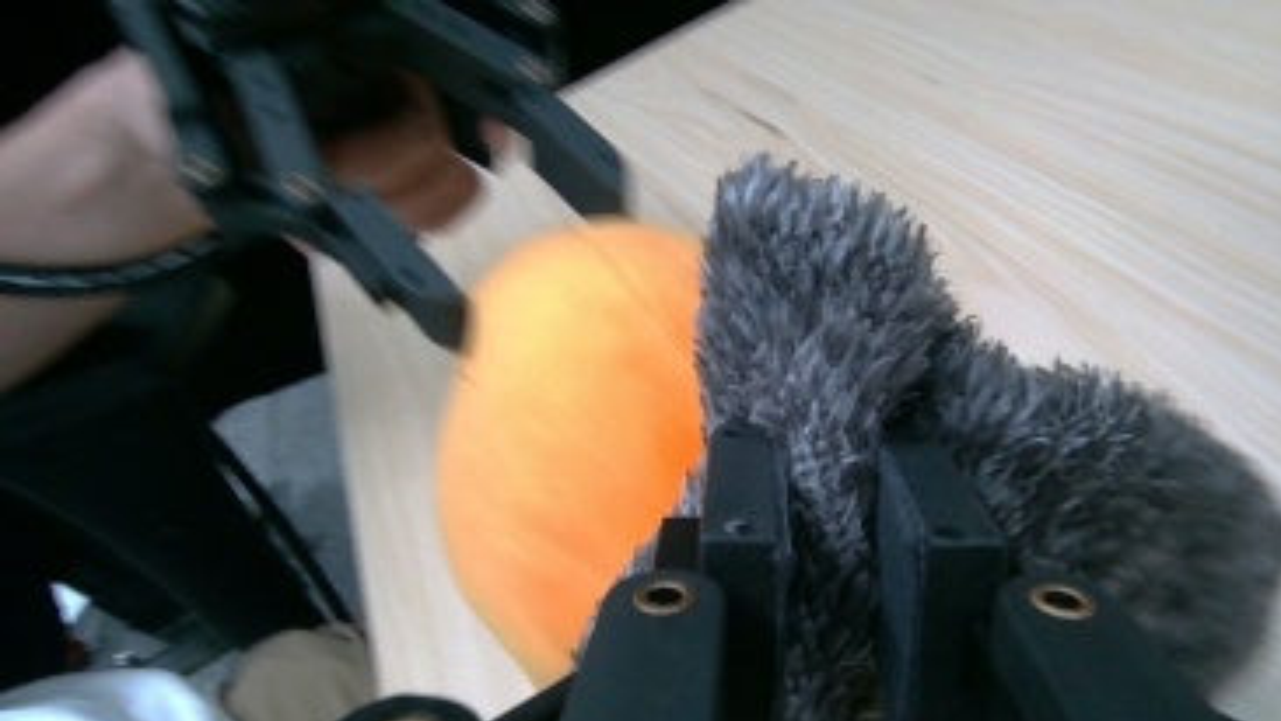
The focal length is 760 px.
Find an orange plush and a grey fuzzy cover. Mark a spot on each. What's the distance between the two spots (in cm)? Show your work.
Orange plush: pixel (568, 456), depth ≈ 13.1 cm
Grey fuzzy cover: pixel (841, 351), depth ≈ 9.4 cm
Offset across the image ≈ 4.5 cm
Depth offset = 13.1 - 9.4 = 3.7 cm
Total distance = sqrt(offset across the image^2 + depth offset^2) = sqrt(4.5^2 + 3.7^2) = 5.8 cm
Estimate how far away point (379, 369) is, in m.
0.371
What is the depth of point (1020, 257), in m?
0.293
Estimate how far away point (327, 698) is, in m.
0.341
